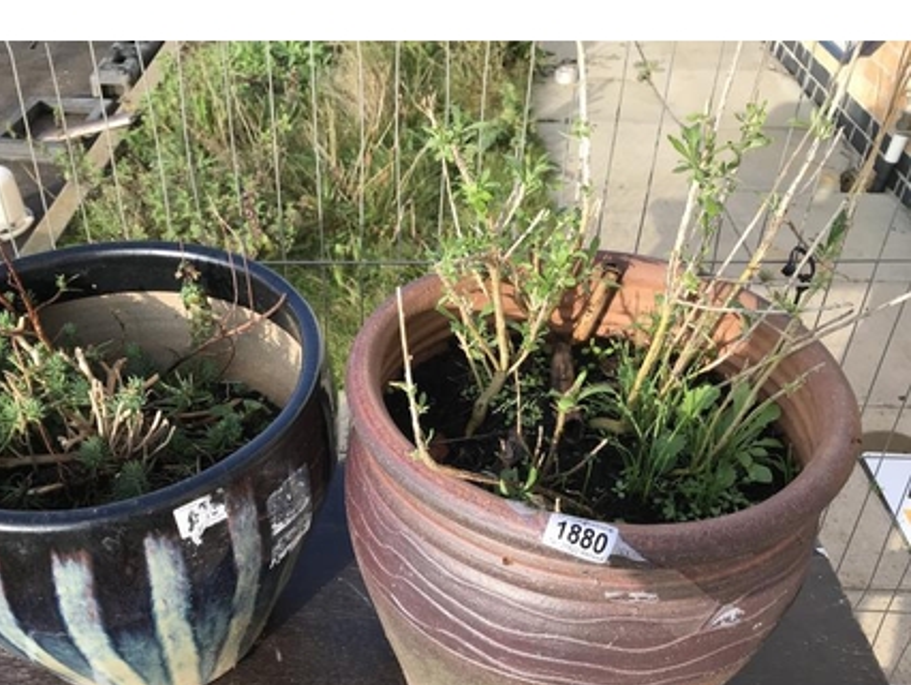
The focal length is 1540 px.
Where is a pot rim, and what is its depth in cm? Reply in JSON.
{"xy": [638, 536], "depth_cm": 103.7}
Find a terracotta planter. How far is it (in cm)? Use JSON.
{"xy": [557, 611], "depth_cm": 107.9}
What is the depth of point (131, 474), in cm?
118.7
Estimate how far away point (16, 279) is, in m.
1.295
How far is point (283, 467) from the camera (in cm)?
119.6
